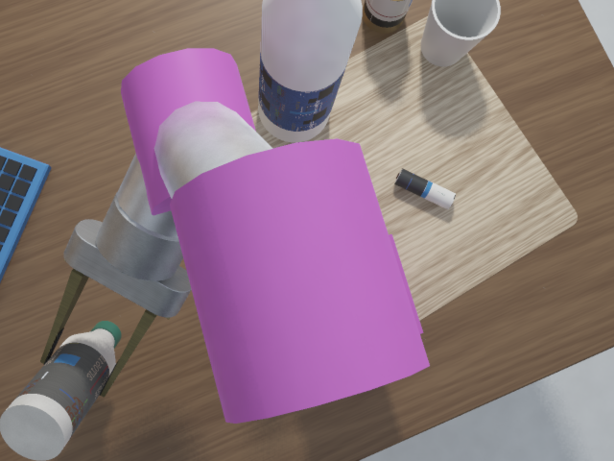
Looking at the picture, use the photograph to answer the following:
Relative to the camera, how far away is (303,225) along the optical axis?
254mm

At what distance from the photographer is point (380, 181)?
0.792m

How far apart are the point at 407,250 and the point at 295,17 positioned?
336mm

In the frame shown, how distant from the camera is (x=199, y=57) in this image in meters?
0.464

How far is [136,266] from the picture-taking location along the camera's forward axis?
506 millimetres

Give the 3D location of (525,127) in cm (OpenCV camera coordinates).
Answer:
(26.9, -12.7, 82.2)

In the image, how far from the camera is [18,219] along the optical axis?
73.2 centimetres

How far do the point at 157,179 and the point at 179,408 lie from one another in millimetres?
357

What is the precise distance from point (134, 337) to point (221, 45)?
1.338 feet

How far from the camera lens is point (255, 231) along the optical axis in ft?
0.833

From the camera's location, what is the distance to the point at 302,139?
785 millimetres

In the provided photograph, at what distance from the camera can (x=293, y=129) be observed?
0.745 meters

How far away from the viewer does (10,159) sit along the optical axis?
2.432 feet

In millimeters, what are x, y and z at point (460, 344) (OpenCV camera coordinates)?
(177, 131, 764)

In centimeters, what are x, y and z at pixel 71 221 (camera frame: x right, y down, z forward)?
(-27.4, -1.1, 75.1)

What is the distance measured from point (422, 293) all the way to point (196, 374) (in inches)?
10.88

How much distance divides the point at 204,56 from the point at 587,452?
1277 mm
